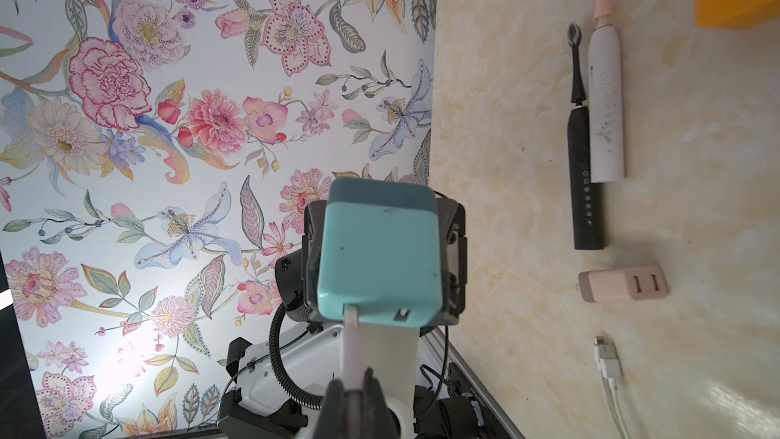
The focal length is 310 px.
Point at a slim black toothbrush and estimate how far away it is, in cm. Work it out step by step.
Pixel: (586, 191)
Opposite edges: (573, 23), (589, 249)
Size in the image = √((589 - 573)² + (249 - 23)²) = 227 px
Actual size ≈ 21.7 cm
Depth = focal length × actual size / size in the image = 310 × 21.7 / 227 = 29.6 cm
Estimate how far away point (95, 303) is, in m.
0.72
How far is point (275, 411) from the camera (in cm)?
32.5
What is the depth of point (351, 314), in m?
0.10
